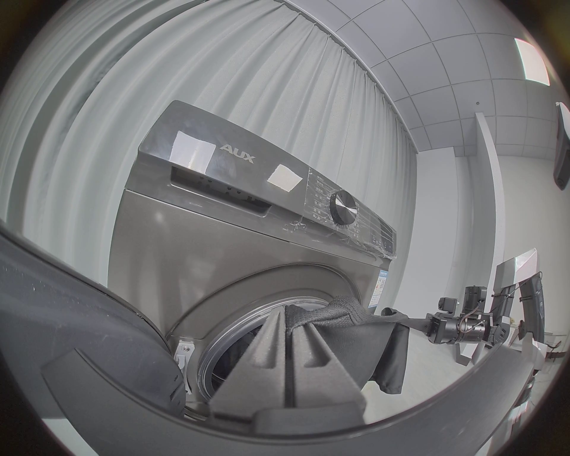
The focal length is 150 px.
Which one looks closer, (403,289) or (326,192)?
(326,192)

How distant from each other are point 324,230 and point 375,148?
1.538 m

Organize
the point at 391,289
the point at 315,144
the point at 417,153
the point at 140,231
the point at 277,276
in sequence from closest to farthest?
1. the point at 140,231
2. the point at 277,276
3. the point at 315,144
4. the point at 391,289
5. the point at 417,153

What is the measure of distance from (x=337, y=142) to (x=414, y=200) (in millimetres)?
2015

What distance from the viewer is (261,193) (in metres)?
0.178

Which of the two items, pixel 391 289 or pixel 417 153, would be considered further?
pixel 417 153

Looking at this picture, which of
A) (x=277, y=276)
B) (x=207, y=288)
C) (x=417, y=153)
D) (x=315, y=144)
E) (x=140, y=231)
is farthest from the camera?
(x=417, y=153)

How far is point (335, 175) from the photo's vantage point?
996 mm

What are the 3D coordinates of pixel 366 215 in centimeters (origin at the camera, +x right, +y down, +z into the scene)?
(18.0, -2.6, 30.6)

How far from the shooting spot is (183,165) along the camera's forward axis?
0.133m

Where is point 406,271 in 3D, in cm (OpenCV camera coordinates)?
(188.6, 67.9, 191.0)

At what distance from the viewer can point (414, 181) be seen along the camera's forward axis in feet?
6.540

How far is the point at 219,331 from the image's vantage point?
0.595 feet

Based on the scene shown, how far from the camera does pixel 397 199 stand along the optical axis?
1.580 meters

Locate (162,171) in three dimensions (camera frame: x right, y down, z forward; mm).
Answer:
(-127, -59, 131)

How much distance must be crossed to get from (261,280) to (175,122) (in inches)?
8.83

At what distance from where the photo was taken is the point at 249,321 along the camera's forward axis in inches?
7.79

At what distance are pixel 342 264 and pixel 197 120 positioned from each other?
314 mm

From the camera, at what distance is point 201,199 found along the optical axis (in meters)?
0.154

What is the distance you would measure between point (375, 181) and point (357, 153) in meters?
0.352

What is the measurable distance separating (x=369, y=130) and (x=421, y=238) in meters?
1.803

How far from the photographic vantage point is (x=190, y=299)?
6.18 inches

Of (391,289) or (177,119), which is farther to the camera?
(391,289)
